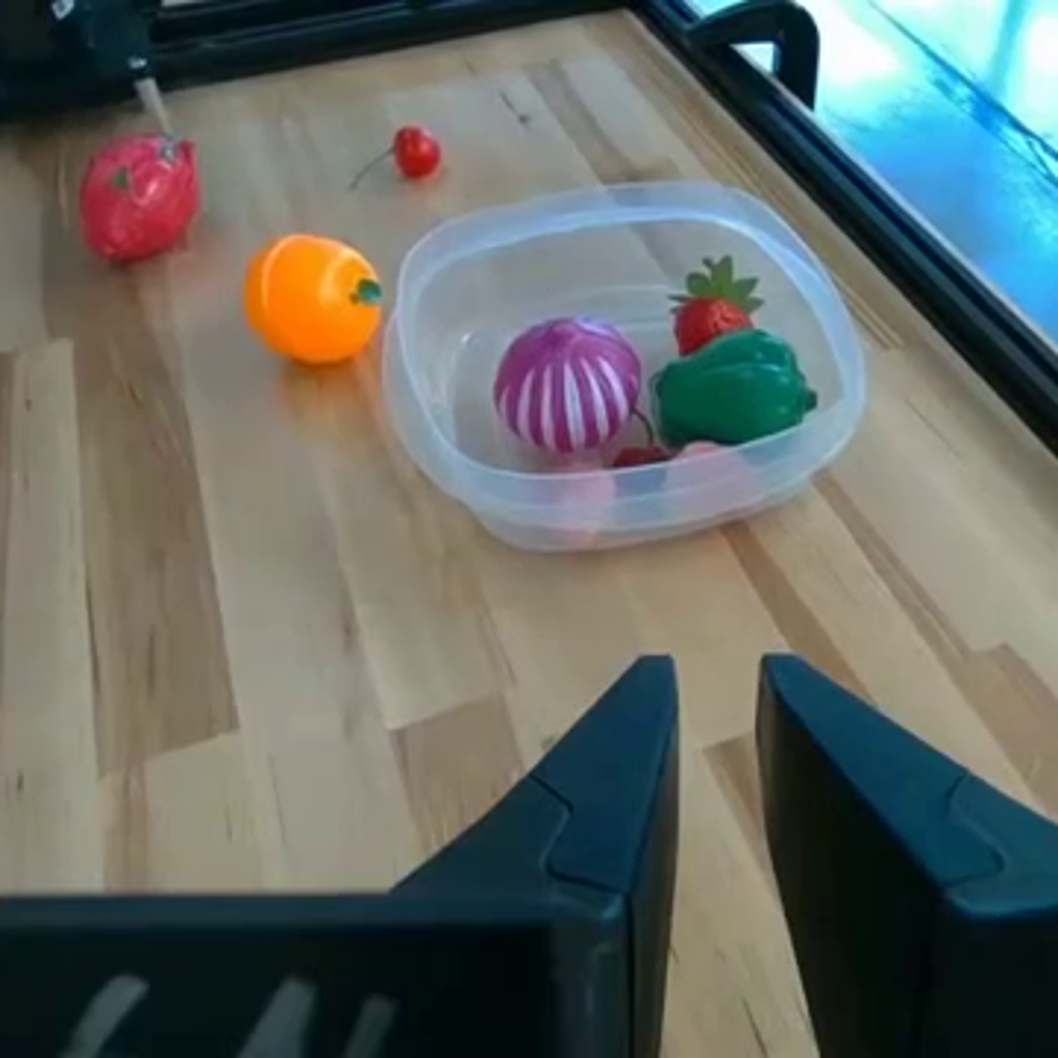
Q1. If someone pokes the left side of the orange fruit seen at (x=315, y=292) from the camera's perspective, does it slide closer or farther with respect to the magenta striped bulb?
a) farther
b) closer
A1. b

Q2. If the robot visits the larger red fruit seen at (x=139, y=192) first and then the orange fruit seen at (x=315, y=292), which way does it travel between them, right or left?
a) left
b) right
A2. b

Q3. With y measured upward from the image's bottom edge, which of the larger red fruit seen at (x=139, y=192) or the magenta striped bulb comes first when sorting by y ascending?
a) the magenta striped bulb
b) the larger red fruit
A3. a

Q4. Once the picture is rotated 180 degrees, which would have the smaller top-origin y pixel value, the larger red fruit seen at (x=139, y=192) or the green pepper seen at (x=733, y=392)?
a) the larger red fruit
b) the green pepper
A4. b

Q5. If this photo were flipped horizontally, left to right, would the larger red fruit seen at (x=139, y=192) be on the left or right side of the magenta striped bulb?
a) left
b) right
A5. b

